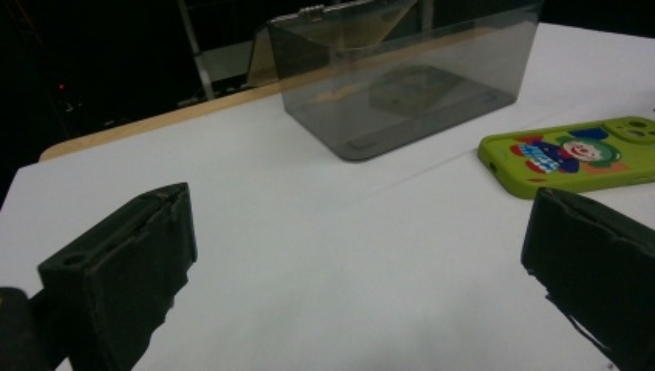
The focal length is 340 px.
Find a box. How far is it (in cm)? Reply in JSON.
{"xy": [399, 67], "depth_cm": 26.5}
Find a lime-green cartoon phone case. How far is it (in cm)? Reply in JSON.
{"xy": [581, 158], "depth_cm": 25.6}
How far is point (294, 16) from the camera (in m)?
0.368
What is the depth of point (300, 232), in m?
0.237
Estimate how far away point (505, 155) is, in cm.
26.8
